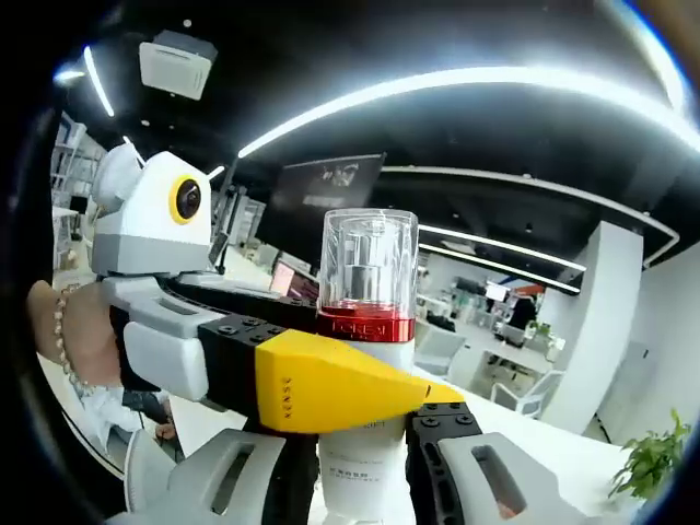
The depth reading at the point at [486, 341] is 2.45 meters.
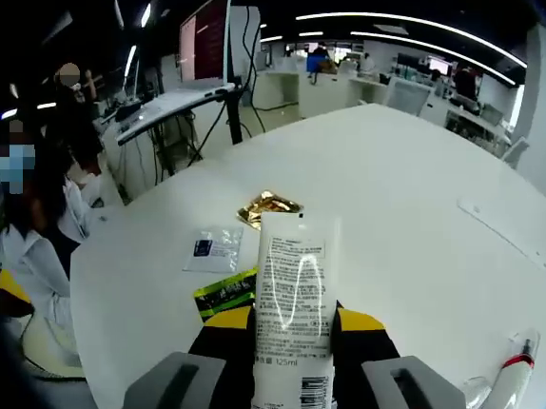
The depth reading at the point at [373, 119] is 0.56 meters.
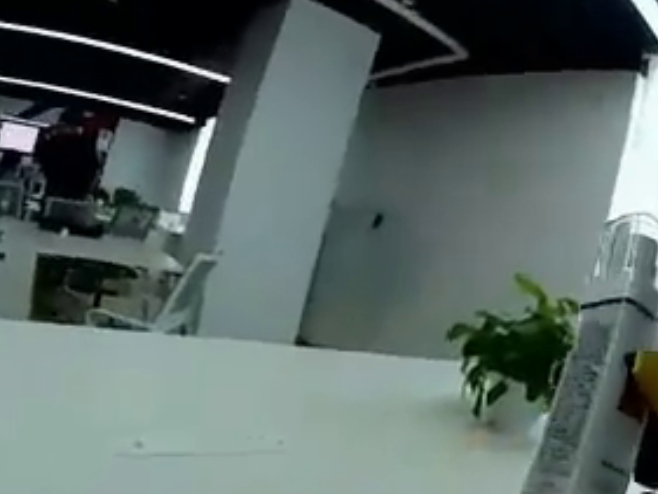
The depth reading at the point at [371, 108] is 4.44 meters.
